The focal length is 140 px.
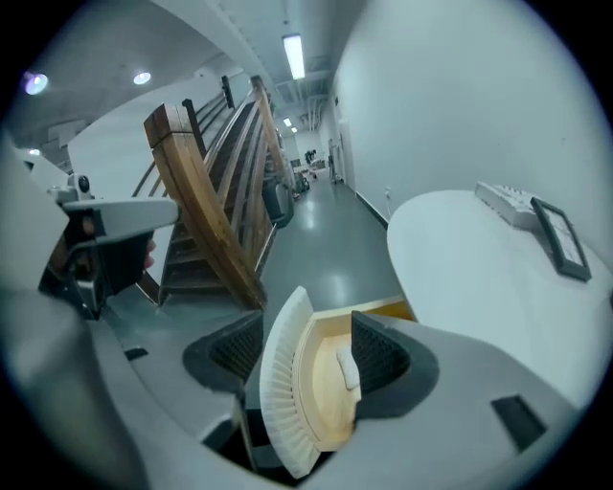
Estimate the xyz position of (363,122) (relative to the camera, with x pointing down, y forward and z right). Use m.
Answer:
(-1.417, 1.351, 0.681)

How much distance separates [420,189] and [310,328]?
1.043 meters

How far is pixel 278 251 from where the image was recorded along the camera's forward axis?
159.5cm

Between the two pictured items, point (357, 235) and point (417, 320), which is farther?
point (357, 235)

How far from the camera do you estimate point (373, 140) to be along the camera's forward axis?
4.171 ft

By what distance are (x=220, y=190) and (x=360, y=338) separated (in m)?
0.991

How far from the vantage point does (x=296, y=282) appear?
116.7cm

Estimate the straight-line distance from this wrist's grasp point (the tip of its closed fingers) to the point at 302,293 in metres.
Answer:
0.133

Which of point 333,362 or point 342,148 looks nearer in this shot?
point 333,362

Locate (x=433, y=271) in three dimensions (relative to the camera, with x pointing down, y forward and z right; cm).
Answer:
(3.1, 13.0, 14.3)

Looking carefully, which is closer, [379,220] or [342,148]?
[379,220]

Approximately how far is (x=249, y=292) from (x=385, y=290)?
0.910 metres

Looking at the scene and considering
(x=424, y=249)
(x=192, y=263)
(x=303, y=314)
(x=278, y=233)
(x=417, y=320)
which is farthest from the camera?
(x=278, y=233)

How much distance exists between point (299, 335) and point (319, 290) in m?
0.858

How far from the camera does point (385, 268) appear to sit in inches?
41.91

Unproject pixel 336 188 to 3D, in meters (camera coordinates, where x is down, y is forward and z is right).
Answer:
(-1.277, 3.187, 0.718)

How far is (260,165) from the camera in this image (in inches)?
65.66

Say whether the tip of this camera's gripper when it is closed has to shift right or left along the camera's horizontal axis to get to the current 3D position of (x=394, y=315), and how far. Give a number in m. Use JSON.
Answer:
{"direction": "right", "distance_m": 0.187}

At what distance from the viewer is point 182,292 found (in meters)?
1.178

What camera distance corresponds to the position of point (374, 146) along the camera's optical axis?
50.99 inches

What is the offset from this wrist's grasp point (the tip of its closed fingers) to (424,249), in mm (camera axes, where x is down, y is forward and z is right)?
(-45, 53, 163)

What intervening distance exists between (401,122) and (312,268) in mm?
1342

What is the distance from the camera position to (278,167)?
226.4 cm

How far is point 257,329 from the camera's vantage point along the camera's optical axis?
0.280 ft

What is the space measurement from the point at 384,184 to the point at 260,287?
147.7 centimetres

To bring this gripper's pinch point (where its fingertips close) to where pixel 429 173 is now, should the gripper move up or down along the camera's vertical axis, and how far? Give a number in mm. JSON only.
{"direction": "up", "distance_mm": 460}

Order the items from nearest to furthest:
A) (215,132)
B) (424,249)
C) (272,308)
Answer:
(424,249)
(272,308)
(215,132)
